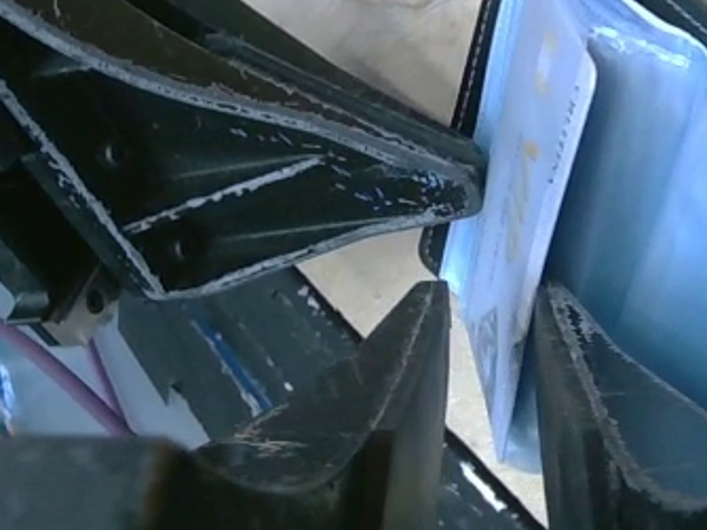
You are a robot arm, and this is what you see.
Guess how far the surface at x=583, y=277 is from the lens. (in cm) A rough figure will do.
16 cm
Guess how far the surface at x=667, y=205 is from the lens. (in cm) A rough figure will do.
15 cm
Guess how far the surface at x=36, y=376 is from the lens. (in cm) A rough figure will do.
66 cm
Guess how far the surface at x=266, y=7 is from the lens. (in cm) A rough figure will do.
28 cm
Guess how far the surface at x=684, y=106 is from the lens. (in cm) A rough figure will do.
14 cm
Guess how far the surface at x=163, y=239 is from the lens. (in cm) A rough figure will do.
20 cm
